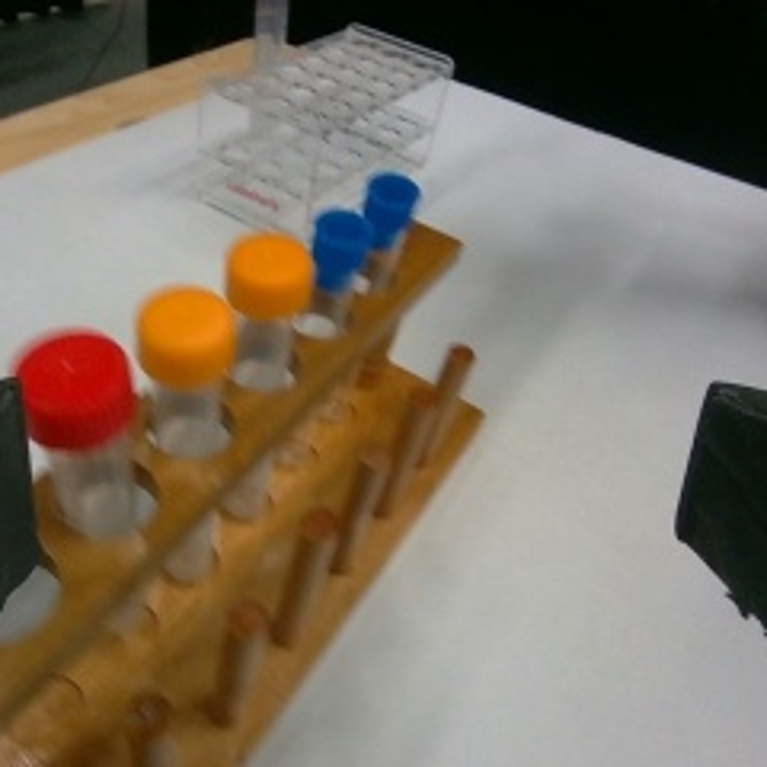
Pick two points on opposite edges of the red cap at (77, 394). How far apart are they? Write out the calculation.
Physical size ≈ 2.1 cm
Edges: (64, 333), (89, 445)
Size in the image = √((89 − 64)² + (445 − 333)²) = 115 px
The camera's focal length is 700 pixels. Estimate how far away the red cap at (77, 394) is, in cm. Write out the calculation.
Depth = focal length × physical size ÷ size in the image = 700 × 2.1 ÷ 115 = 12.8 cm
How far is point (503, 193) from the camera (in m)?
0.47
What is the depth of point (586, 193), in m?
0.49
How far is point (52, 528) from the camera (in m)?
0.15
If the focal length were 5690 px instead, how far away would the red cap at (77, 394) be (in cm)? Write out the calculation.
Depth = focal length × physical size ÷ size in the image = 5690 × 2.1 ÷ 115 = 103.9 cm
